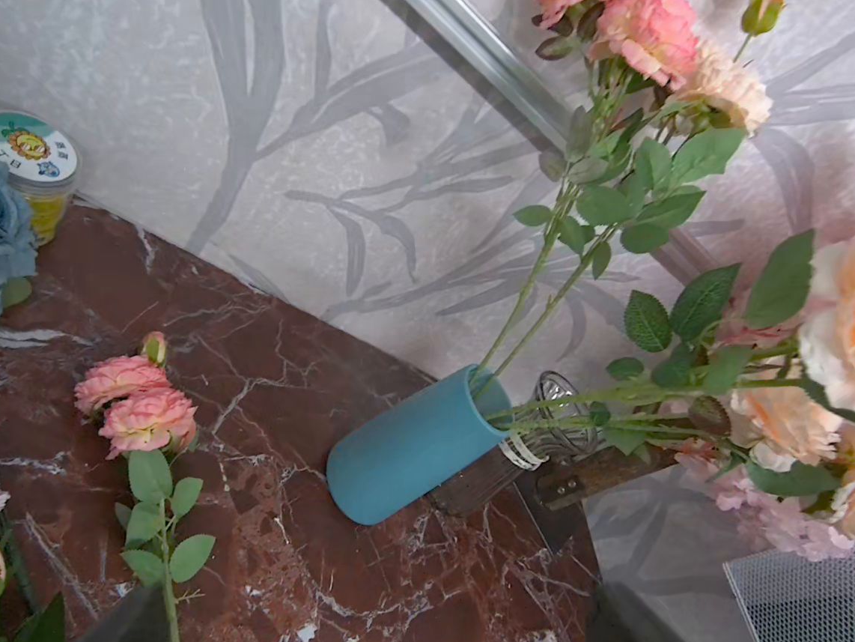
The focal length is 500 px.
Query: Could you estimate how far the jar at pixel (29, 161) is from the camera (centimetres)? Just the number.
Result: 44.6
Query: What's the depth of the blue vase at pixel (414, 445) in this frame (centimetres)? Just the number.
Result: 49.4
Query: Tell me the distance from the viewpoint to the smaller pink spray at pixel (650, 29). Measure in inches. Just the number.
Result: 13.9
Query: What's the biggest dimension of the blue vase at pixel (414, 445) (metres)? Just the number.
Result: 0.219
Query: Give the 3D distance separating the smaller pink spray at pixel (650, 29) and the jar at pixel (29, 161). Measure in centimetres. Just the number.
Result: 51.3
